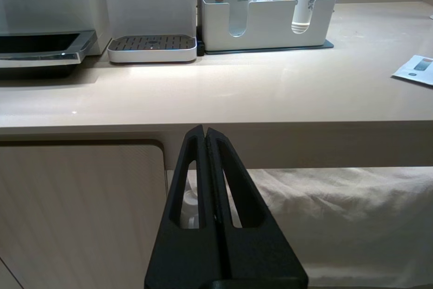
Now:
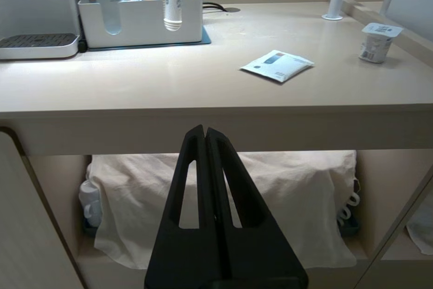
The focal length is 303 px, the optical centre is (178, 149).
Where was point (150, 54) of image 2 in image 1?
[276, 58]
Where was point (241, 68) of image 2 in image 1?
[392, 75]
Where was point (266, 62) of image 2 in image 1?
[416, 68]
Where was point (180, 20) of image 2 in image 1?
[308, 22]
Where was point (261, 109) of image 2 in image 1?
out of view
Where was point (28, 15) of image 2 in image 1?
[142, 14]
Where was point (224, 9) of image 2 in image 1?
hidden
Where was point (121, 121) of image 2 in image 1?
[292, 134]
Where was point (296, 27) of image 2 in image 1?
[412, 29]
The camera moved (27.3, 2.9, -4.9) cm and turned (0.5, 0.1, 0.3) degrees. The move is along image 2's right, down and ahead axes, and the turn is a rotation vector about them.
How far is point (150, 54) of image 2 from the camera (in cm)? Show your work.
Match in image 1: (276, 58)
Lens distortion: small
Corrected for the turn = (276, 58) rotated by (-0.5, -0.1, -0.3) degrees = (275, 60)
Disparity in x = 275 - 150 = 125 px
Pixels from centre = 275 - 178 = 97 px
Depth = (focal length * move right - pixels from centre * move ahead) / disparity = (303 * 27.3 - 97 * (-4.9)) / 125 = (8271.9 - (-475.3)) / 125 = 8747.2 / 125 = 70.0 cm
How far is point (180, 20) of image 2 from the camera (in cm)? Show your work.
Match in image 1: (308, 22)
Lens distortion: small
Corrected for the turn = (308, 22) rotated by (-0.5, -0.1, -0.3) degrees = (306, 25)
Disparity in x = 306 - 180 = 126 px
Pixels from centre = 306 - 178 = 128 px
Depth = (focal length * move right - pixels from centre * move ahead) / disparity = (303 * 27.3 - 128 * (-4.9)) / 126 = (8271.9 - (-627.2)) / 126 = 8899.1 / 126 = 70.6 cm
